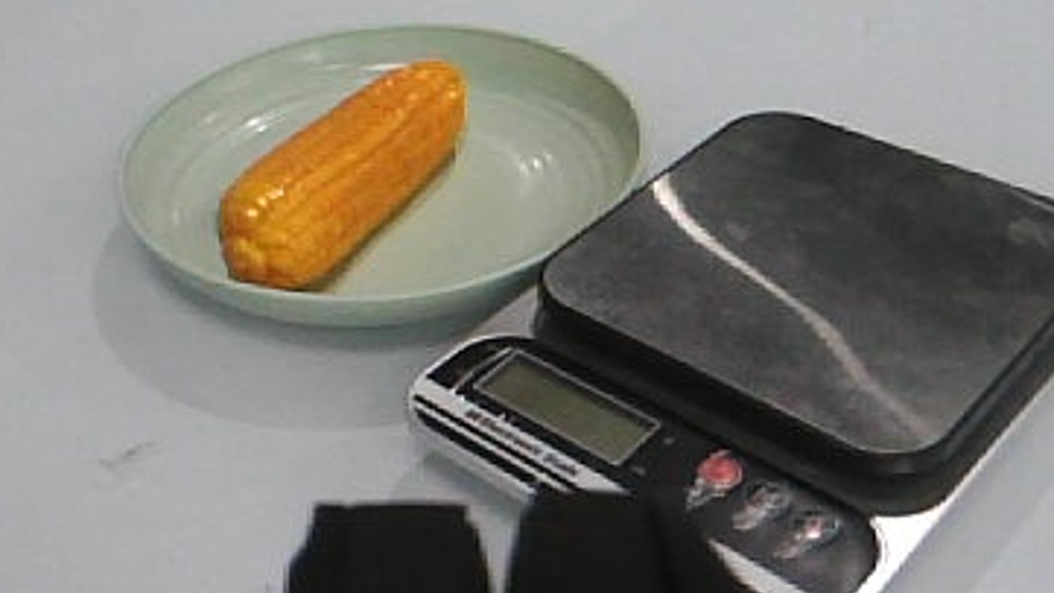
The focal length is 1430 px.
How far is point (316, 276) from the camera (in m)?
0.497
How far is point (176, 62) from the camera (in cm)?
67.5
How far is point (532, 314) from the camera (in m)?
0.459
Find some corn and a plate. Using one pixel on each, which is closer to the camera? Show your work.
Corn: at (328, 188), depth ~ 49.7 cm
Plate: at (547, 153), depth ~ 57.1 cm
Comparison: 49.7 < 57.1
Answer: corn
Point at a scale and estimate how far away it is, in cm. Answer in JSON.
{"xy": [786, 343], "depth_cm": 41.7}
